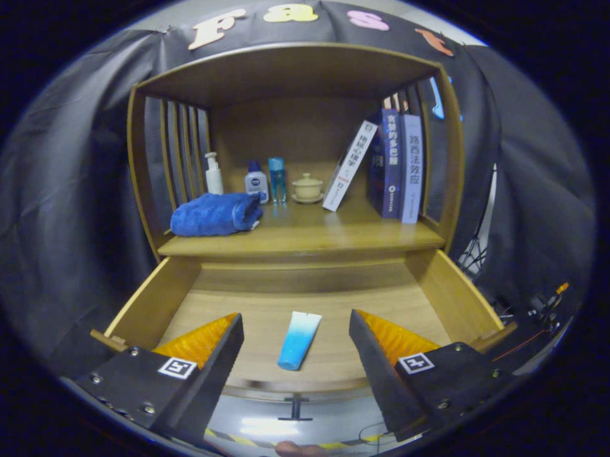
Question: Tell me which of point (408,171) and the open wooden drawer at pixel (152,304) is more distant from the lens.
Answer: Point (408,171)

Question: Estimate depth: point (291,175).
Answer: 60.1 centimeters

Question: Please estimate how far the blue towel at pixel (216,214) lies from the open wooden drawer at pixel (152,304).
Answer: 21.7 centimeters

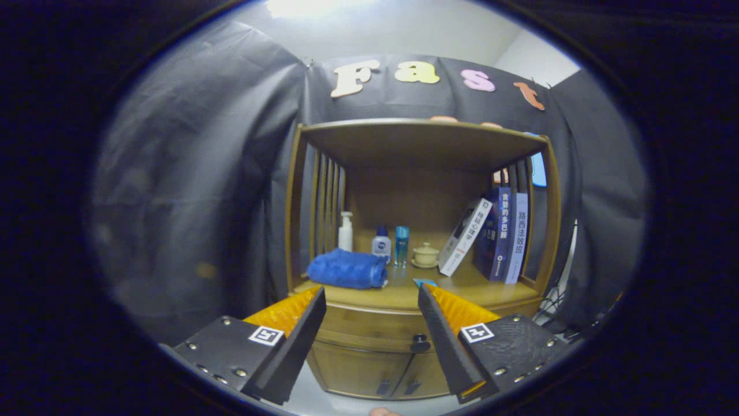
Question: Tell me which of the closed wooden drawer at pixel (369,330) and the wooden countertop at pixel (479,289) is more distant from the lens.
Answer: The wooden countertop

Question: Estimate depth: point (318,223).
Answer: 45.2 centimeters

Question: Please estimate how far the wooden countertop at pixel (479,289) lies from the closed wooden drawer at pixel (369,330).
Answer: 26.4 centimeters

